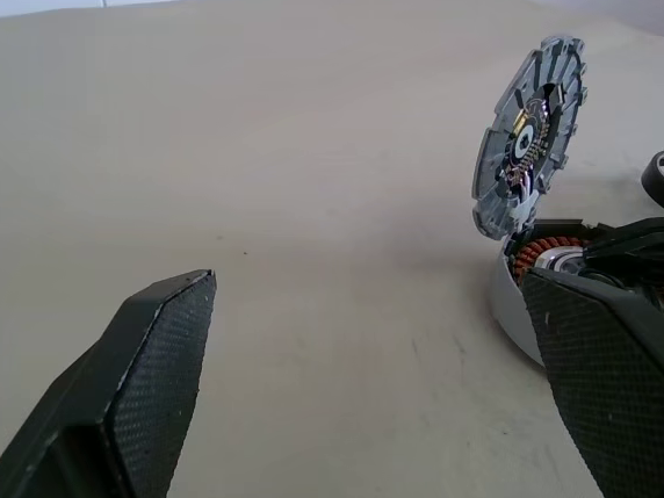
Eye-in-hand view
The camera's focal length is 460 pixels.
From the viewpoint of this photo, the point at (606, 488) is 7.4 centimetres away.
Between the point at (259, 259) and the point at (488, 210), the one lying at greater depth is the point at (259, 259).
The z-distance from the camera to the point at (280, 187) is 28.5 centimetres.
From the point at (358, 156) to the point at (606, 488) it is 26.8 centimetres.
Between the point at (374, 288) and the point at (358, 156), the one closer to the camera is the point at (374, 288).
